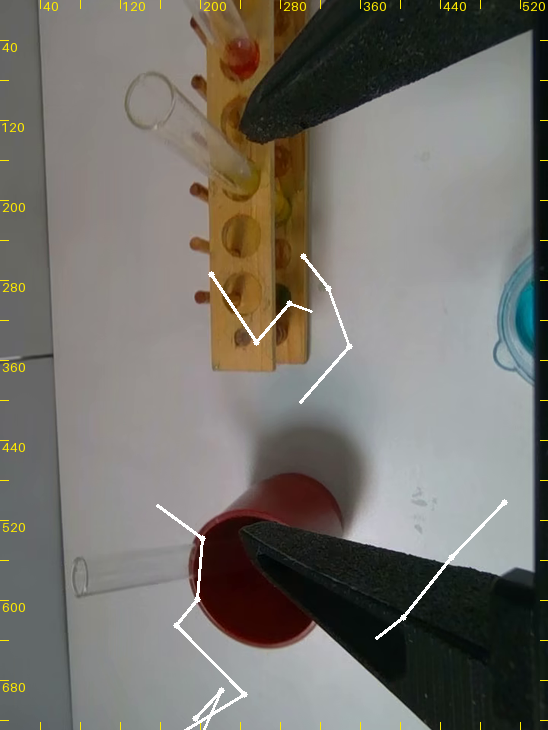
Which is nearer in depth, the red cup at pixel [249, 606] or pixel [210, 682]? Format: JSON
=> {"estimate": "red cup at pixel [249, 606]"}
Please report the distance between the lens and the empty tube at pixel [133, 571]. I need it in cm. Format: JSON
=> {"estimate_cm": 24.4}
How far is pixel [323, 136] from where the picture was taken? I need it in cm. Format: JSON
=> {"estimate_cm": 33.2}
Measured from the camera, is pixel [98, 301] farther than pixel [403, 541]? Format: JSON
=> {"estimate": true}
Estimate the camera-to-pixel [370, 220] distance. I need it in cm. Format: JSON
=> {"estimate_cm": 32.7}
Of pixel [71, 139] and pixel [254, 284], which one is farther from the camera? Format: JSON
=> {"estimate": "pixel [71, 139]"}
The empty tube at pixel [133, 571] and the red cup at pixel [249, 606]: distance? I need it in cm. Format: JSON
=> {"estimate_cm": 9.4}
